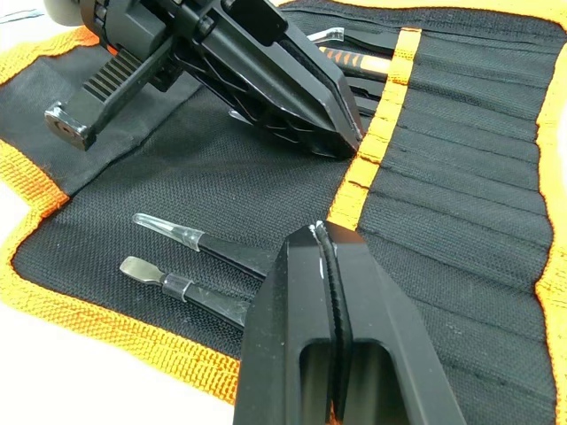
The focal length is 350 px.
Measured from the camera, pixel (175, 292) is 10 cm away.
Looking at pixel (423, 112) and pixel (522, 363), the one further back is pixel (423, 112).
The distance between the lens and pixel (499, 118) is 15 cm.
In camera coordinates, pixel (538, 236) has a depth of 11 cm.
The distance between the lens and pixel (53, 281) is 11 cm.
Seen from the camera, pixel (109, 229) lies at a depth of 12 cm.
